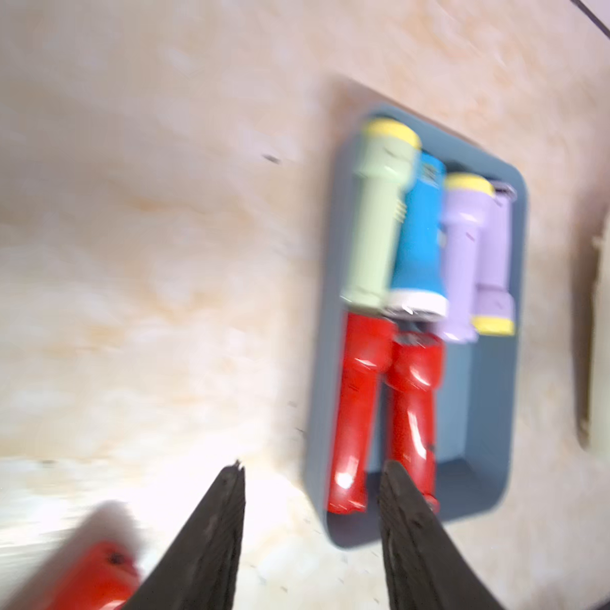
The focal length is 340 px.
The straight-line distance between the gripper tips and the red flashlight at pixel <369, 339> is 12.8 cm.
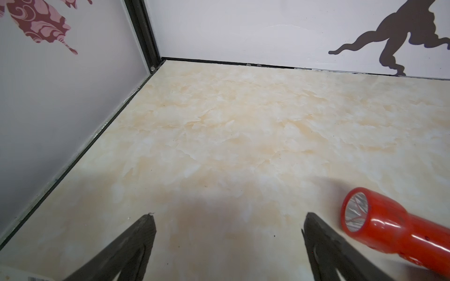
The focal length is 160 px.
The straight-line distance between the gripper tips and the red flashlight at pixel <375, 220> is 13.0 cm.
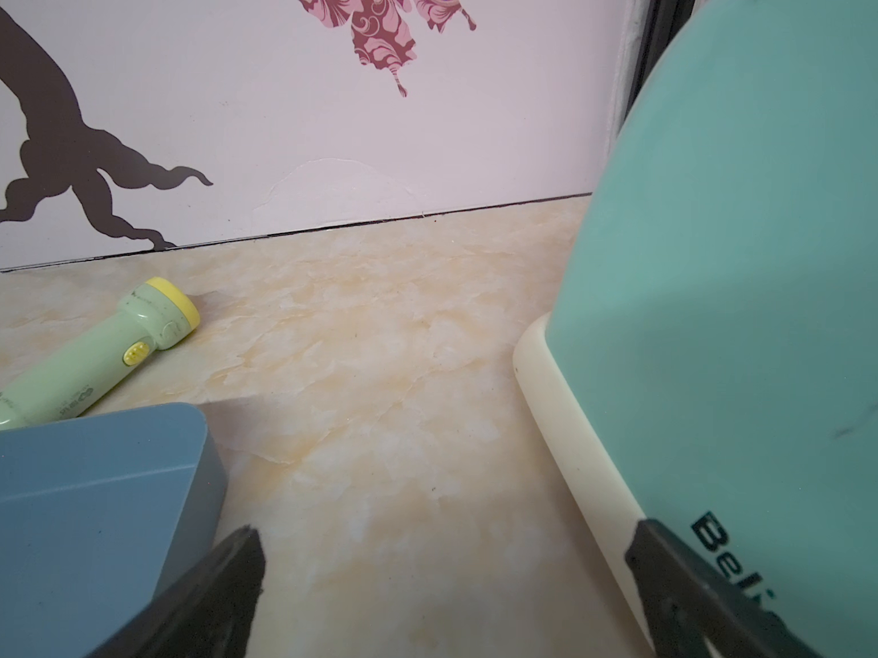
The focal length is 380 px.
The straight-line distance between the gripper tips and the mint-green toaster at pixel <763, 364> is 9.0 cm.
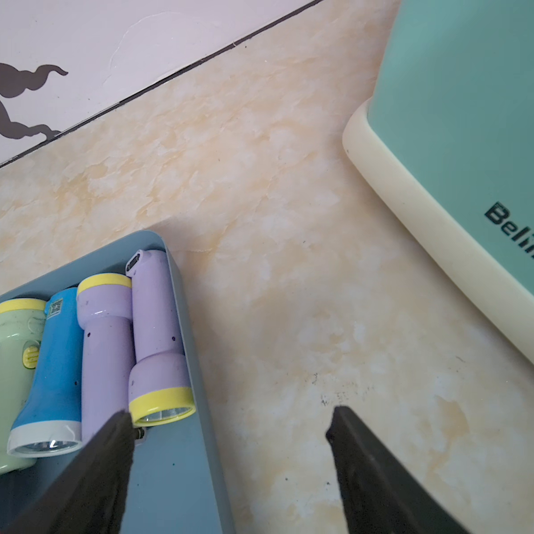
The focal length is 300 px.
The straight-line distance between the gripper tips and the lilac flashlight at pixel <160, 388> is 10.9 cm.
